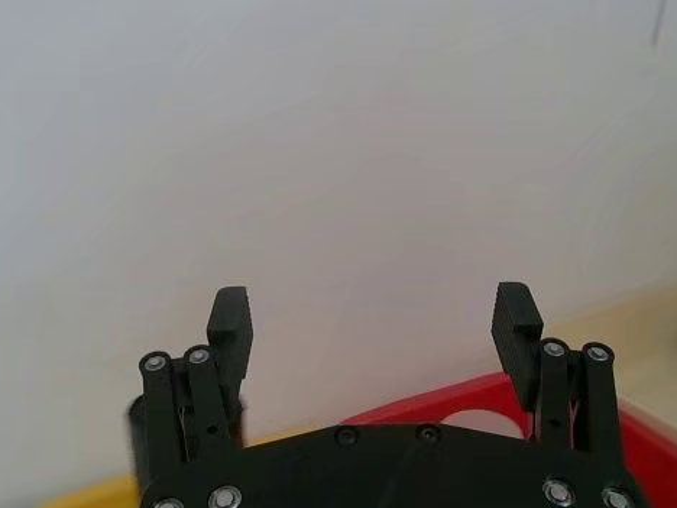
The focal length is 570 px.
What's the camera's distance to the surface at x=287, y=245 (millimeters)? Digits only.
417

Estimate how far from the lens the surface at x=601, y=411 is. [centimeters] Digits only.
13.6

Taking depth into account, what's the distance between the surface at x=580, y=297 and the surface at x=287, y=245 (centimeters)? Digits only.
28.6

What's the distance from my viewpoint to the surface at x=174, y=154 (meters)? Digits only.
0.369

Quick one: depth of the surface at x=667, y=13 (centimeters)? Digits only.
44.8

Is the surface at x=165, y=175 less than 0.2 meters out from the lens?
Nope.

